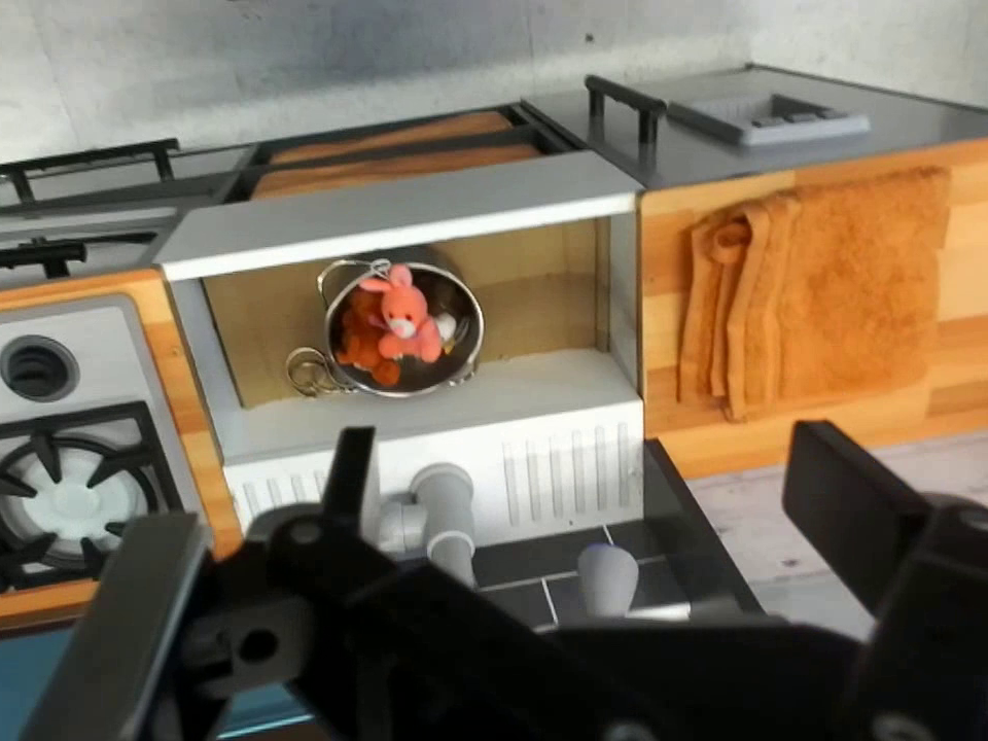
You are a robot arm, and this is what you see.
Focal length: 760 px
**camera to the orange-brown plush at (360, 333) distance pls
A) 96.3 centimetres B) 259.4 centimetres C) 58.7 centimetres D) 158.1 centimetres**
C

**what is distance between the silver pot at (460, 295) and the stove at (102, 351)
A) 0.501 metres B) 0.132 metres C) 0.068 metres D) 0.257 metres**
D

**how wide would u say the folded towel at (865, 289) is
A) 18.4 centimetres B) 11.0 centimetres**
A

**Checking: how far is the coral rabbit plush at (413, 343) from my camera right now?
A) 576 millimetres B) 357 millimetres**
A

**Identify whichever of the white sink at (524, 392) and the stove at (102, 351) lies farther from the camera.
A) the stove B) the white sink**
B

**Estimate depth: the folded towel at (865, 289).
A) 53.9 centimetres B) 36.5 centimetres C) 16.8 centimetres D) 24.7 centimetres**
A

